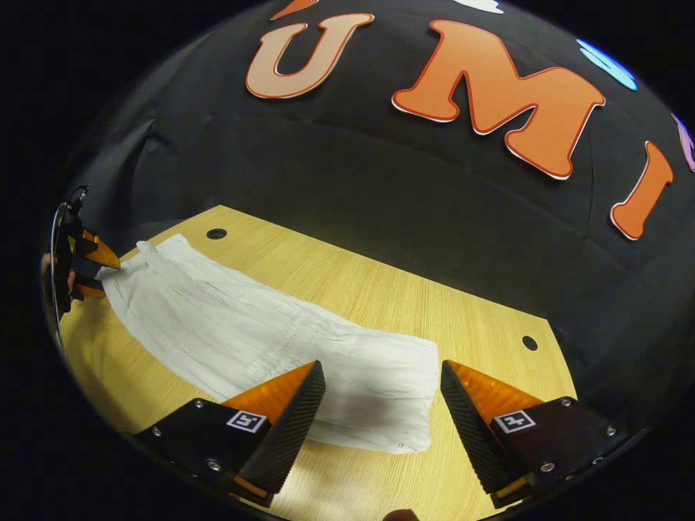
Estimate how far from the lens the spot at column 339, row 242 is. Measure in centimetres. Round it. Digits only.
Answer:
44
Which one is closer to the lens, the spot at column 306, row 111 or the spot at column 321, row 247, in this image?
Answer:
spot at column 306, row 111
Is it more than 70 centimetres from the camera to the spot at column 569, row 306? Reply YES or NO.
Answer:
NO
